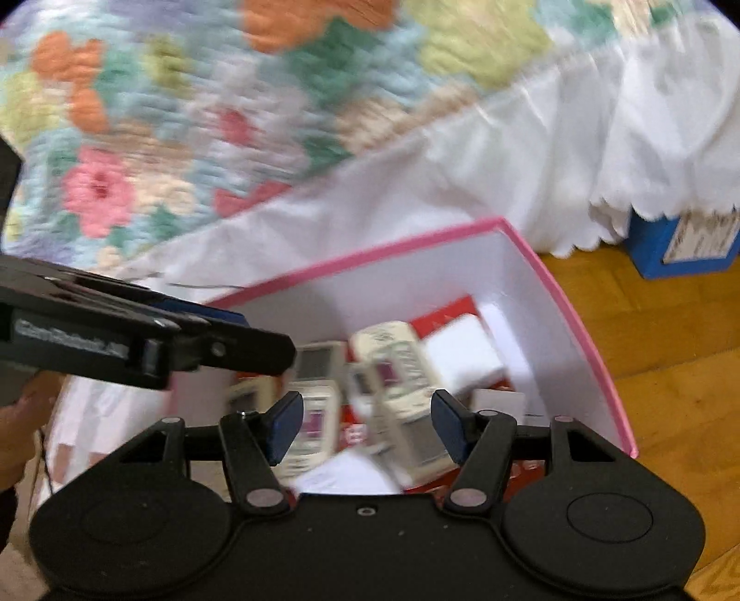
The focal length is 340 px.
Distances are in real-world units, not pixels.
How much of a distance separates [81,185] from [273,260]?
350 millimetres

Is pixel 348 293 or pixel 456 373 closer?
pixel 456 373

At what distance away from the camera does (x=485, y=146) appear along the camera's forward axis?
26.6 cm

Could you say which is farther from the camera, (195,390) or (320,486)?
(195,390)

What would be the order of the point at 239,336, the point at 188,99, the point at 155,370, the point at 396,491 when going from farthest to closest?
1. the point at 188,99
2. the point at 396,491
3. the point at 239,336
4. the point at 155,370

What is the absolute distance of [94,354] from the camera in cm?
6.8

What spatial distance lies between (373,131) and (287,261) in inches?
6.85

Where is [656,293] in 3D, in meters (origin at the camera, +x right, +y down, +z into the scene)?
(0.330, -0.031, 0.285)

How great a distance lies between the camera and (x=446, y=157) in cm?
27.9

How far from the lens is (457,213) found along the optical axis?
32.4 centimetres

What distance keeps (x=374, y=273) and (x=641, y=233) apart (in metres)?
0.299

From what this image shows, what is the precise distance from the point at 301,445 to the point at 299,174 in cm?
24.1

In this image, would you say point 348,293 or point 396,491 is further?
point 348,293

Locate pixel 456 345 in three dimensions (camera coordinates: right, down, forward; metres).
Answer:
(0.072, 0.019, 0.265)

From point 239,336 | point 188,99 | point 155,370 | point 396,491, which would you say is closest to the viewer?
point 155,370

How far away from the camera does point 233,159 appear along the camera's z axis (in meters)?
0.288

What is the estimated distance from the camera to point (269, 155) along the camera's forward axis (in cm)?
28.0

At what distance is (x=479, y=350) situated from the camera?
0.838 feet

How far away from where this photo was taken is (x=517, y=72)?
0.217 meters

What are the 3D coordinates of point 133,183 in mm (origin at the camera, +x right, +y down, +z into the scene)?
(-307, -182, 358)

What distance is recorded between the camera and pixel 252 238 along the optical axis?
1.204ft

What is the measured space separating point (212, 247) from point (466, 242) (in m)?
0.295

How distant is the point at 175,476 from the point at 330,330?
0.865ft
